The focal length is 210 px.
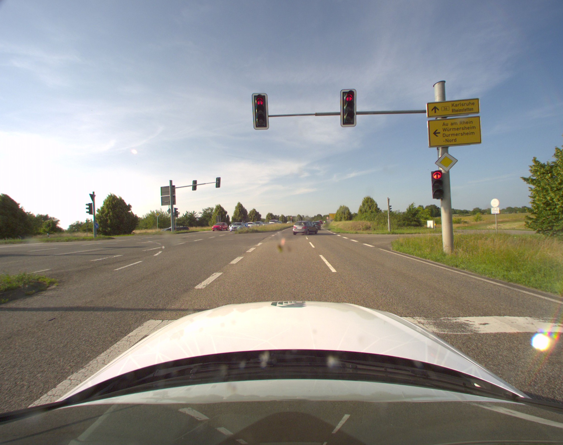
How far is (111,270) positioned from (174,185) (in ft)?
83.7

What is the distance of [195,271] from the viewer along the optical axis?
21.7 ft

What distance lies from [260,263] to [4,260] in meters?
11.5

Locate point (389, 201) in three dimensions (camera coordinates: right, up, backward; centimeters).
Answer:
(1203, 224, -2427)

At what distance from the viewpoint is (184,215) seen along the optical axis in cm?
7513

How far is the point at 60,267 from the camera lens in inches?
297

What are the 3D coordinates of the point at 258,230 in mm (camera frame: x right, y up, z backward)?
(-3747, -1285, -29387)

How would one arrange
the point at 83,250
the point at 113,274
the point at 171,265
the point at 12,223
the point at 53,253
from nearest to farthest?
the point at 113,274
the point at 171,265
the point at 53,253
the point at 83,250
the point at 12,223

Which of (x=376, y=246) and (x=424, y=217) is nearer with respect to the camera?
(x=376, y=246)

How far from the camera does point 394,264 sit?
7.35 meters

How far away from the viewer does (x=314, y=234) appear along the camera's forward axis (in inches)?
951

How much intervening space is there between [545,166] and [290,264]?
1533cm

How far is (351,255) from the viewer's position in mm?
9310

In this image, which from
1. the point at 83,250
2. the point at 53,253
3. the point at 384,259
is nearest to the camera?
the point at 384,259

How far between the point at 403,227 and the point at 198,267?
89.5 feet

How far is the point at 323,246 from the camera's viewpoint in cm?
1293

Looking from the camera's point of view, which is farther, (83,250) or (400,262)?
(83,250)

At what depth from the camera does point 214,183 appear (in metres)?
28.2

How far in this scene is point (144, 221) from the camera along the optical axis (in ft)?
191

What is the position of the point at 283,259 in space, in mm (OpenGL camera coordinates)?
(-94, -1525, -8472)

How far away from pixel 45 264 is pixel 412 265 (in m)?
13.5

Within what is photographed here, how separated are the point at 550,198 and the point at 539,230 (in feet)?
7.45

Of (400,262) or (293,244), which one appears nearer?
(400,262)
